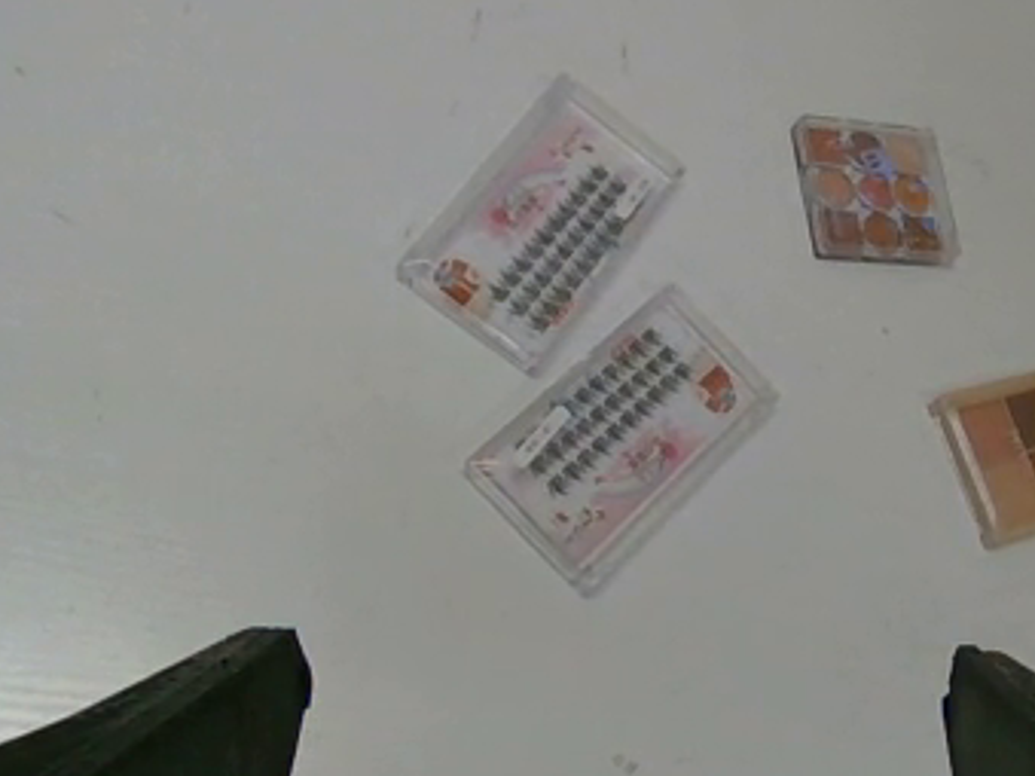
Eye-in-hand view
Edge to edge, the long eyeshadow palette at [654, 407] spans 6.4 cm.
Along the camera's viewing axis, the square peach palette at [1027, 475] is 52.2 cm out.
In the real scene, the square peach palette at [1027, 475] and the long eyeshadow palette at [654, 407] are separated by 17.3 cm, point to point.
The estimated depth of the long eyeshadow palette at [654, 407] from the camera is 46.5 cm.
